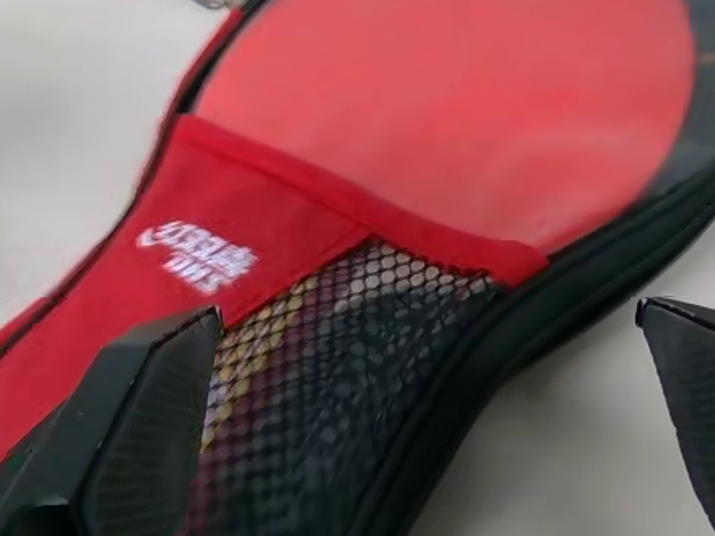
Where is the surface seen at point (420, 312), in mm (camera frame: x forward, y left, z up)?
(142, -14, -10)

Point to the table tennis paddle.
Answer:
[501,75]

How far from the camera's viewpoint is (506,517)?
5.23 inches

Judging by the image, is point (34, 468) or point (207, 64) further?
point (207, 64)

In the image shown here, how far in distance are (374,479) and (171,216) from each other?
9.5 cm

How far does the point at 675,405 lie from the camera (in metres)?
0.09

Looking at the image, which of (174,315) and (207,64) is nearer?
(174,315)

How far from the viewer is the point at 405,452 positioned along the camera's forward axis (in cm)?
12.9

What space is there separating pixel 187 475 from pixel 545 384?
0.305 feet

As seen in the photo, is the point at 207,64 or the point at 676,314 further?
the point at 207,64

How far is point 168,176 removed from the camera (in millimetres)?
189

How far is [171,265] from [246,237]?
0.02 meters

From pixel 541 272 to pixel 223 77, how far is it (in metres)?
0.13

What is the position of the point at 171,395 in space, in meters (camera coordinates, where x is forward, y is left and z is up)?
(0.080, 0.023, -0.016)

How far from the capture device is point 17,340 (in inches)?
6.84

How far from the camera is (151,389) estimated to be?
2.90 inches

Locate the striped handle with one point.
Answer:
(275, 379)

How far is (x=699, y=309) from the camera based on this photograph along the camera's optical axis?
93mm

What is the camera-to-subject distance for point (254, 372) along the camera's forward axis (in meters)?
0.14
